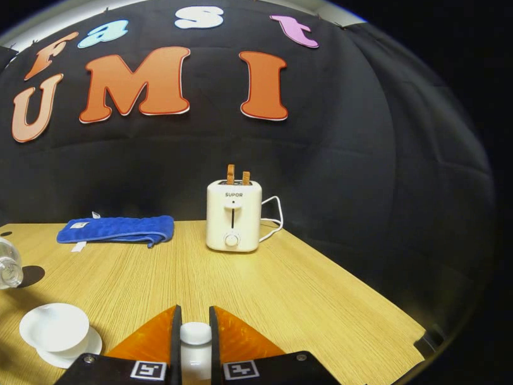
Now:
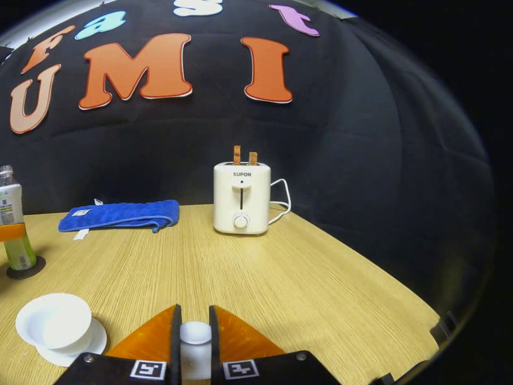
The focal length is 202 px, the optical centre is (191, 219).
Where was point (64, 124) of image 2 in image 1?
[65, 136]
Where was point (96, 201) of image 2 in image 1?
[94, 215]
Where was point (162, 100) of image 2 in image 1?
[160, 116]
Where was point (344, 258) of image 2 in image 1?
[330, 275]
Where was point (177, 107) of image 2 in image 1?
[174, 124]
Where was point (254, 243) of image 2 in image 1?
[244, 260]
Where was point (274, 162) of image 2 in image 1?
[268, 180]
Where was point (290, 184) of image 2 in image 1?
[283, 201]
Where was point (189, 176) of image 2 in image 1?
[185, 192]
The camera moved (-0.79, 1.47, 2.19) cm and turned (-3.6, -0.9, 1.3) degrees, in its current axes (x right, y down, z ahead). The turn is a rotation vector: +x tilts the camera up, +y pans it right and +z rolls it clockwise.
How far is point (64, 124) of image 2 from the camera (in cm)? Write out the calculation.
In image 1: (65, 136)
Lens distortion: too large to triangulate
Estimated depth ≈ 53.2 cm
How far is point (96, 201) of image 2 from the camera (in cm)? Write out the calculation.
In image 1: (94, 215)
Lens distortion: too large to triangulate
Estimated depth ≈ 67.3 cm
